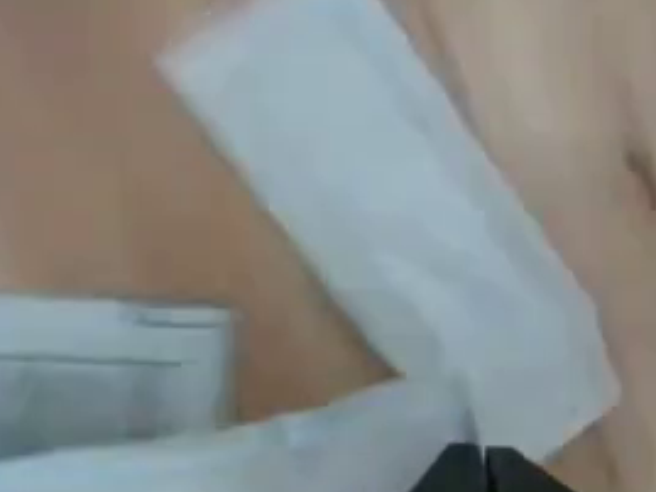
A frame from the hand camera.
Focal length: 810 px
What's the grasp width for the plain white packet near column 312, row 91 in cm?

3.4 centimeters

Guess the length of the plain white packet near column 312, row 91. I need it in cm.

9.1 centimeters

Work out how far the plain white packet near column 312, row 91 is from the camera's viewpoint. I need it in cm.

13.2 centimeters

